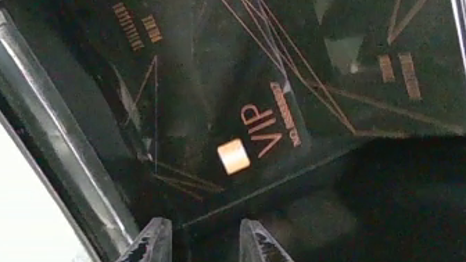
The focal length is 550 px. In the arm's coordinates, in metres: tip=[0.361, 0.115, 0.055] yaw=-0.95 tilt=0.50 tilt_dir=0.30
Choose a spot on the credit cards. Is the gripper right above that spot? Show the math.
Credit cards: at (208, 61)
Spot straight below the gripper: (190, 181)
Error right in the image ≈ 0.006 m
Error up in the image ≈ 0.040 m
Image right, in the arm's axes = (cos(yaw), sin(yaw)) = (cos(-0.95), sin(-0.95)) = (0.582, -0.813)
Image up, in the arm's axes = (-sin(yaw), cos(yaw)) = (0.813, 0.582)
Move = error right * image right + error up * image up = 0.006 * (0.582, -0.813) + 0.040 * (0.813, 0.582) = (0.036, 0.018) m
Goal = tip + move = (0.361, 0.115) + (0.036, 0.018) = (0.397, 0.133) m
Distance to move = sqrt(0.036^2 + 0.018^2) = 0.040 m
Lined up (within 0.02 m)? 0.040 >= 0.02, so no
